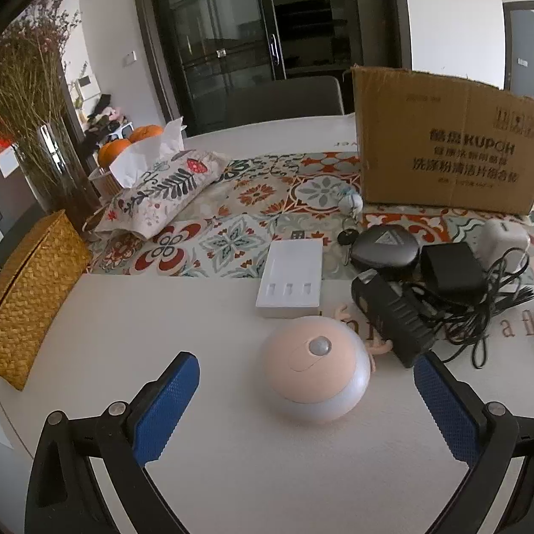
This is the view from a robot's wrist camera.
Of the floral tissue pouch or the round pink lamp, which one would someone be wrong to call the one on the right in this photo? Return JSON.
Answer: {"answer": "the floral tissue pouch"}
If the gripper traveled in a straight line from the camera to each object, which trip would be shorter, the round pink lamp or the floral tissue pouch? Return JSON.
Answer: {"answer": "the round pink lamp"}
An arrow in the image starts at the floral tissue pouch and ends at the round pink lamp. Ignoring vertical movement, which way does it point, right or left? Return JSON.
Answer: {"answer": "right"}
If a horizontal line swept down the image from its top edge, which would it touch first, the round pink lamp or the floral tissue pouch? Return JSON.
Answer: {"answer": "the floral tissue pouch"}
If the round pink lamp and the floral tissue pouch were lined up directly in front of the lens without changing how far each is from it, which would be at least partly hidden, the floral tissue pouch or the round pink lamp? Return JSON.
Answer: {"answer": "the floral tissue pouch"}
